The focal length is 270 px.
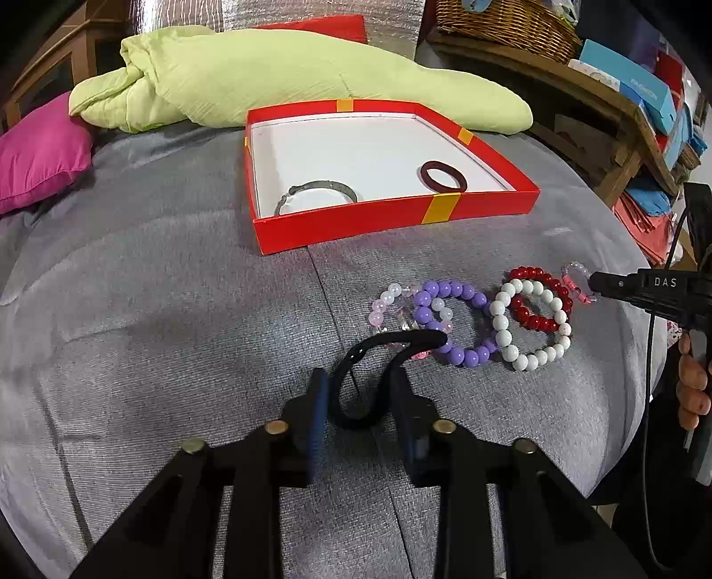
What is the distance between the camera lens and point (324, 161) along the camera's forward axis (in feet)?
0.803

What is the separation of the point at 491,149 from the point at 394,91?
0.635ft

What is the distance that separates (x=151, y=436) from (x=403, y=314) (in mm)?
155

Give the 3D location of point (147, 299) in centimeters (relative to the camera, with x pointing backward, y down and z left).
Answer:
(-14.4, -0.4, 13.9)

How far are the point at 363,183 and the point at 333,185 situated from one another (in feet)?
0.091

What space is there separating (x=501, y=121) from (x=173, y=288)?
0.583 meters

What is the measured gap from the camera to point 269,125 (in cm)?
30.4

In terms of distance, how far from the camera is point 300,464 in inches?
2.57

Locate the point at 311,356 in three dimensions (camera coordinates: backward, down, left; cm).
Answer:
(-13.5, 2.6, 2.2)

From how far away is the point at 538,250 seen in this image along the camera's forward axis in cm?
20.2

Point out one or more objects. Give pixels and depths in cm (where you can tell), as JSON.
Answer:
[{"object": "ring-shaped bangle", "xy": [443, 176]}, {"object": "shallow box", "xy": [401, 214], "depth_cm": 18.5}, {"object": "metal bangle", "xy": [318, 194]}, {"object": "grey sofa cushion", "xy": [178, 334], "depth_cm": 13.2}, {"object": "cloth-covered table", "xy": [156, 312], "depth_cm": 13.9}, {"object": "long pillow", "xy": [289, 76], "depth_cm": 27.2}]

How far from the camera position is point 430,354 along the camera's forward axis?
0.464 ft

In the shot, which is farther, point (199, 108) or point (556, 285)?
point (199, 108)

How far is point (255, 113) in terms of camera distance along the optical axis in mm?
287

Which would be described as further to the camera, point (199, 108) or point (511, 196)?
point (199, 108)

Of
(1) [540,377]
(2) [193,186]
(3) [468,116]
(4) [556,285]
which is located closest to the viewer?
(1) [540,377]

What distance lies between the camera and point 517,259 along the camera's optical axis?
19.1 centimetres

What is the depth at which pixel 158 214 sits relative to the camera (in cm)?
19.6
